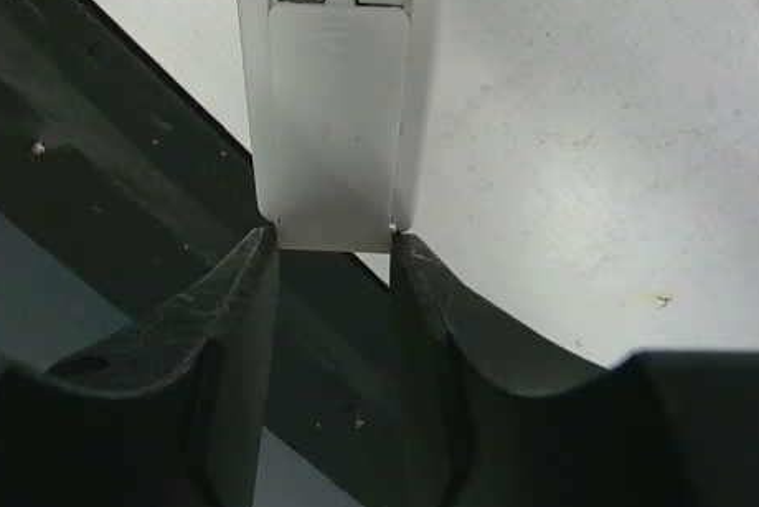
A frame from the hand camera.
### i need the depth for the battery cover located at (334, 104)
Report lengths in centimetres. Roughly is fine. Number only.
14

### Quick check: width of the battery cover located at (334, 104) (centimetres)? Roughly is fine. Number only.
3

